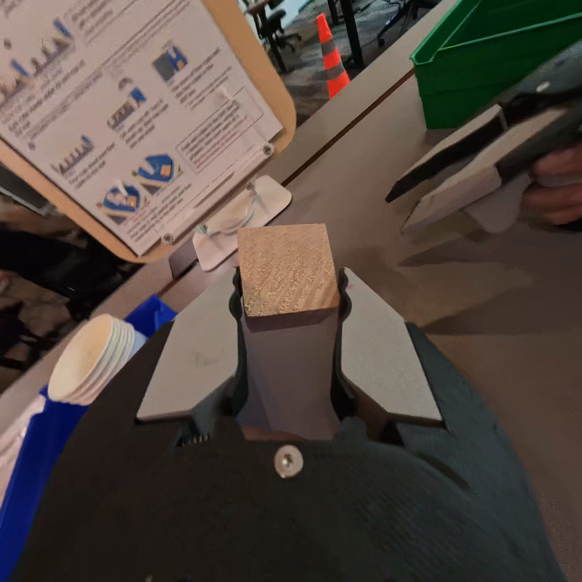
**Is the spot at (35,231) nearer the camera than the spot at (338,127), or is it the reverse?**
The spot at (338,127)

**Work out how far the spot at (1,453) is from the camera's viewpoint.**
Roughly 19.7 inches

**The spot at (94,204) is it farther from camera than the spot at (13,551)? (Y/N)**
Y

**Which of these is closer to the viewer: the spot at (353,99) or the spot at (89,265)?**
The spot at (353,99)

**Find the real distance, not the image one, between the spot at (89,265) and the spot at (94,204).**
Roughly 69.9 inches

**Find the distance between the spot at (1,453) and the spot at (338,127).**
Roughly 38.2 inches

